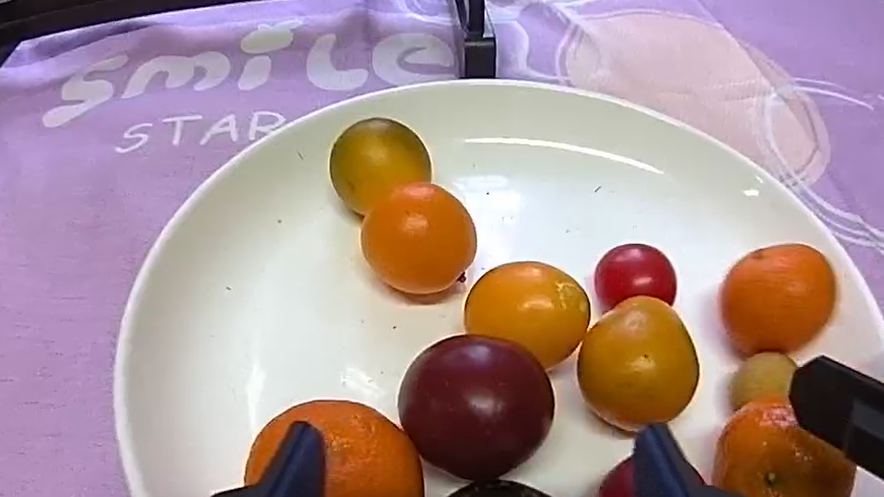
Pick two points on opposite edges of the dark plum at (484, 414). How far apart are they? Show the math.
Physical size ≈ 3.8 cm
Opposite edges: (437, 342), (517, 465)
Size in pixels = √((517 − 437)² + (465 − 342)²) = 147 px
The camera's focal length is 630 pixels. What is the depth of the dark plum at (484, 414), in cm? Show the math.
Distance from the camera = focal length × physical size / size in pixels = 630 × 3.8 / 147 = 16.3 cm
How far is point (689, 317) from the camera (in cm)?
22.3
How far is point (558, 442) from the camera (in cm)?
18.8
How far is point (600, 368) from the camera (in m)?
0.173
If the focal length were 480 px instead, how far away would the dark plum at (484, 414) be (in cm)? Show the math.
Distance from the camera = focal length × physical size / size in pixels = 480 × 3.8 / 147 = 12.4 cm
